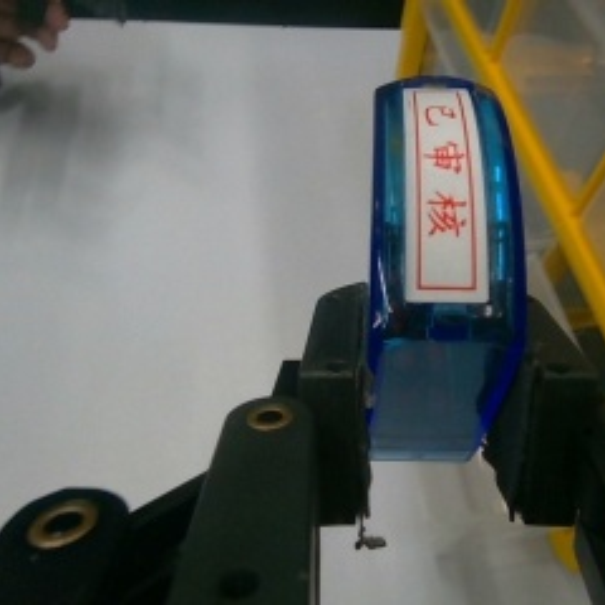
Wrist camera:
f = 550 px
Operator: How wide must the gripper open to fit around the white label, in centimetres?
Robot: 1.1 cm.
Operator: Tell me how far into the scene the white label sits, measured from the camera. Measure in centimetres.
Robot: 7.6 cm.
